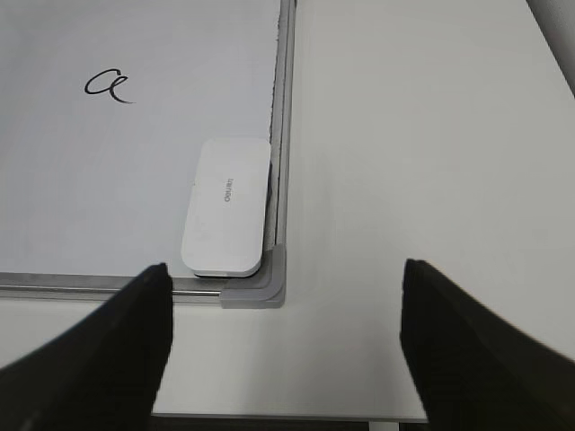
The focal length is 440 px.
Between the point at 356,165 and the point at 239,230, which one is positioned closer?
the point at 239,230

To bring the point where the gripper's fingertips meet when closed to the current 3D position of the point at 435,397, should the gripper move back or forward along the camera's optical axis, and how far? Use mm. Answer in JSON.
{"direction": "back", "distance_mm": 22}

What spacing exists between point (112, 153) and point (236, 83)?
151mm

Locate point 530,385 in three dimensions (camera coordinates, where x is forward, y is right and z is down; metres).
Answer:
(0.066, 0.036, 0.028)

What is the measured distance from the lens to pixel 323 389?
30.2 cm

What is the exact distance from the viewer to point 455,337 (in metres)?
0.087

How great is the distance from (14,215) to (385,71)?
1.312ft

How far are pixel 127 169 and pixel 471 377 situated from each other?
0.390 m

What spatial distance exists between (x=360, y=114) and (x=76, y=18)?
394 millimetres

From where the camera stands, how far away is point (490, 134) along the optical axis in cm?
43.9

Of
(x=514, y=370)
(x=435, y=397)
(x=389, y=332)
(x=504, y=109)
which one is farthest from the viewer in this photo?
(x=504, y=109)

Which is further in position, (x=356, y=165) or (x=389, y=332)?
(x=356, y=165)

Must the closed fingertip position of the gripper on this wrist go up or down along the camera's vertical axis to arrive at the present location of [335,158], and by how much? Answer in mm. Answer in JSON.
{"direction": "up", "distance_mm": 65}

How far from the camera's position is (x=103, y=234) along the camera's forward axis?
376 mm

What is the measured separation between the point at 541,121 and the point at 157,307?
0.456 meters

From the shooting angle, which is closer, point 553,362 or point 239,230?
point 553,362

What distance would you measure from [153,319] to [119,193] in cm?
32.4

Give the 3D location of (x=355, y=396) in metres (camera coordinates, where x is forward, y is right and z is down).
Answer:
(0.299, 0.044, 0.133)

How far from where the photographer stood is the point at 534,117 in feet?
1.482

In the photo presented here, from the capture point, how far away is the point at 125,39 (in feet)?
1.783

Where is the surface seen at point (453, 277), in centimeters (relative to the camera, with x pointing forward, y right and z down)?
(34.8, 12.9, 6.2)

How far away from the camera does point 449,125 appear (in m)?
0.448

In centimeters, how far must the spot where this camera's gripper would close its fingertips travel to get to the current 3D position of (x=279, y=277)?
22.3

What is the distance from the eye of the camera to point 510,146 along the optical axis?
0.428 m

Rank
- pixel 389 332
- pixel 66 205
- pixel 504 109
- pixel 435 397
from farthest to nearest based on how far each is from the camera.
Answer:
pixel 504 109 → pixel 66 205 → pixel 389 332 → pixel 435 397

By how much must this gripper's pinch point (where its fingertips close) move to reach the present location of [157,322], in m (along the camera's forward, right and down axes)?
(-0.015, -0.030, 0.004)

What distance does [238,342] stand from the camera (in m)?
0.322
